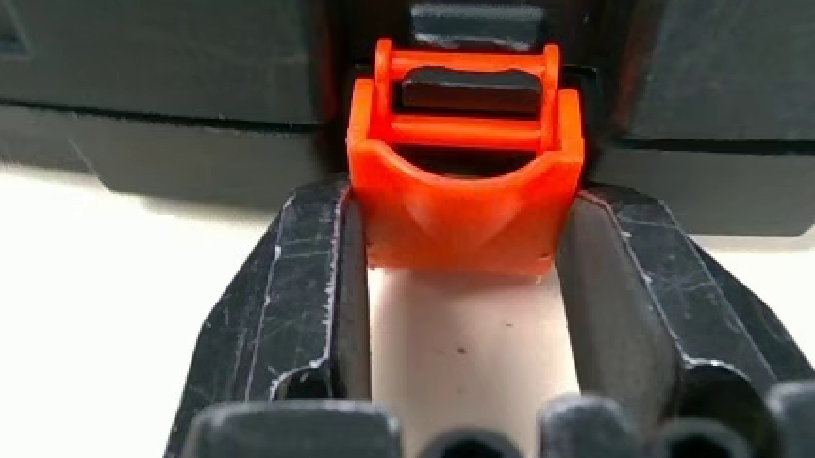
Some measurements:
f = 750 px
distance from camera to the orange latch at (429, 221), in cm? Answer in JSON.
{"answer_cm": 10}
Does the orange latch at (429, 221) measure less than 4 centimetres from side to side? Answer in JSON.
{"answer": true}
